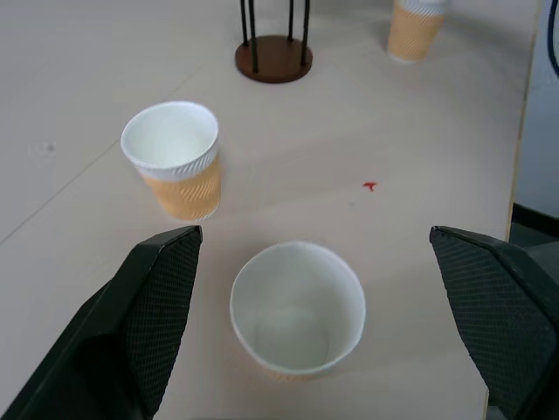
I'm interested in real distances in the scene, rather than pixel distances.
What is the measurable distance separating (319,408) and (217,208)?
7.45 inches

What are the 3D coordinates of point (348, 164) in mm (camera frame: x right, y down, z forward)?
(71, -49, 357)

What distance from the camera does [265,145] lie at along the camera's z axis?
376 millimetres

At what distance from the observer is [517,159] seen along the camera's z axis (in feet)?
1.182

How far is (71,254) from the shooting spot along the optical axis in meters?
0.309

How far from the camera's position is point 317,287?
0.226 metres

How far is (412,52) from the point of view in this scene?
17.40 inches

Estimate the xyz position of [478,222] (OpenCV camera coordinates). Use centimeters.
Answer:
(18.4, 1.1, 31.5)

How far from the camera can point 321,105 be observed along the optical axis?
0.411 m

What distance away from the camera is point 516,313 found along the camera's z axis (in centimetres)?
6.7

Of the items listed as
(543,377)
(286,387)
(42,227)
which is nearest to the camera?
(543,377)

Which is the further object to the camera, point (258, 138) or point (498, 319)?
point (258, 138)

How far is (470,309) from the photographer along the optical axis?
0.083 metres

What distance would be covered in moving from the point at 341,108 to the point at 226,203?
0.602ft

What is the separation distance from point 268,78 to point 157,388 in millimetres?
413

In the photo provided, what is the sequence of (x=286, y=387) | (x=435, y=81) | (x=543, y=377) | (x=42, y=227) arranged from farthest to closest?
(x=435, y=81), (x=42, y=227), (x=286, y=387), (x=543, y=377)

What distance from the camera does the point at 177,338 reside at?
0.084 m

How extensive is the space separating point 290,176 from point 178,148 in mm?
114

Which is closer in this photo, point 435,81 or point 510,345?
point 510,345

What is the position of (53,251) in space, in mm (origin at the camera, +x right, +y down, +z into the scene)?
(-206, 37, 311)

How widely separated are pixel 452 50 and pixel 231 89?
0.310 m

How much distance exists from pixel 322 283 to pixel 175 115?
0.176 meters

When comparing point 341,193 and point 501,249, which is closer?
point 501,249
